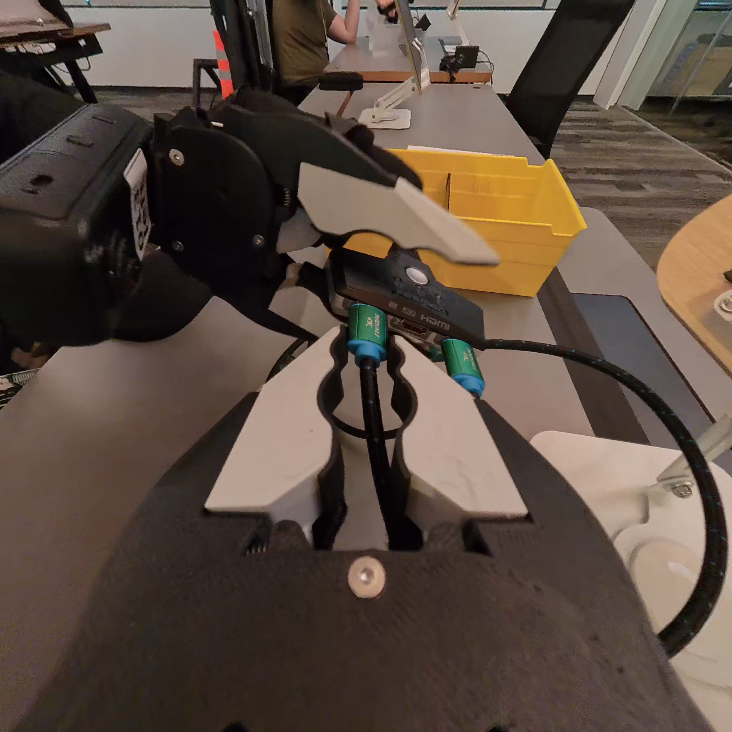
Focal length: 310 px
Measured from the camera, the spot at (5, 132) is 0.24 meters away.
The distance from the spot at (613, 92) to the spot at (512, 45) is 1.28 meters.
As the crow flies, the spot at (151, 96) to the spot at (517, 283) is 5.62 meters.
